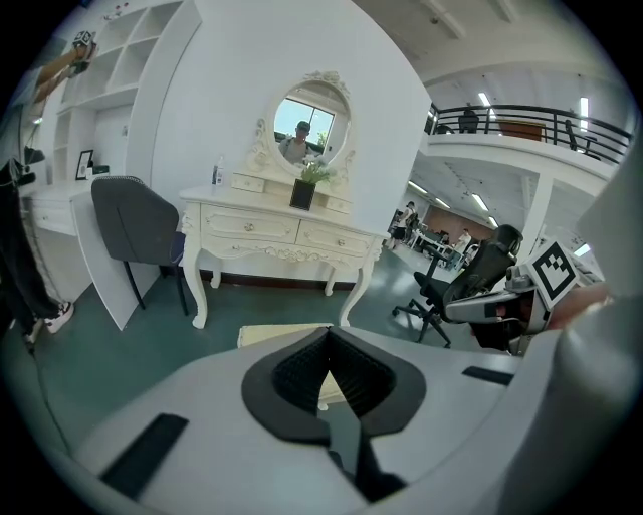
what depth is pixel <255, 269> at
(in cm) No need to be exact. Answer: It's 113 cm away.
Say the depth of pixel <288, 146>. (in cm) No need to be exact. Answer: Roughly 79 cm from the viewpoint.
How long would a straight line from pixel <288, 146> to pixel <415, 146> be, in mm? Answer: Around 1049 mm, point to point.
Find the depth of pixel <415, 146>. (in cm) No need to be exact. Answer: I'd estimate 101 cm.
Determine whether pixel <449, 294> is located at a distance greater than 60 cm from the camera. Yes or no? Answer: Yes.
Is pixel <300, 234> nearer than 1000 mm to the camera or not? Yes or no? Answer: Yes.
